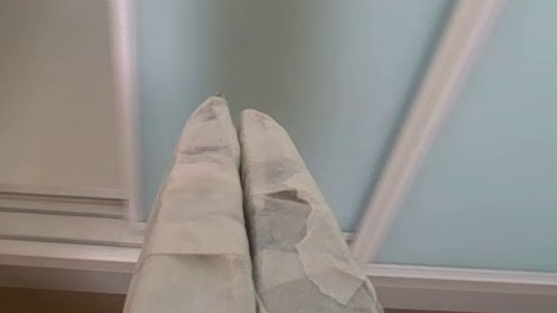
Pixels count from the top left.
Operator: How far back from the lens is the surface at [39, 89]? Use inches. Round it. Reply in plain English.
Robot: Looking through the camera, the surface at [39, 89] is about 36 in away.
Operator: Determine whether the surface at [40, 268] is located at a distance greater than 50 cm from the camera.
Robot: yes
